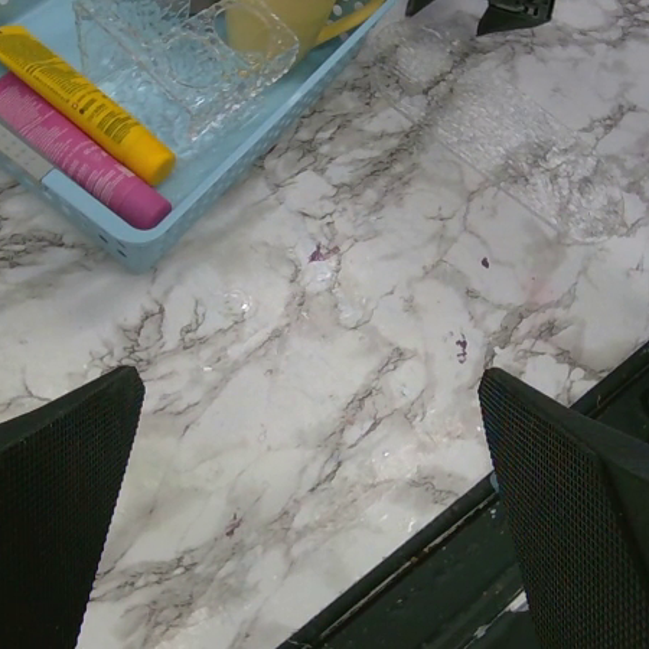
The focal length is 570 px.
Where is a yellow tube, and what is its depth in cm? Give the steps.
Position in the image: (110, 126)
Opposite edges: (61, 111), (87, 79)
Size in the image = √((87 - 61)² + (111 - 79)²) = 41 px
True size ≈ 2.9 cm
Distance = focal length × true size / size in the image = 570 × 2.9 / 41 = 40.3 cm
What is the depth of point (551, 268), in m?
0.509
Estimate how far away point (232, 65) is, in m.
0.353
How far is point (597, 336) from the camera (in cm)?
50.5
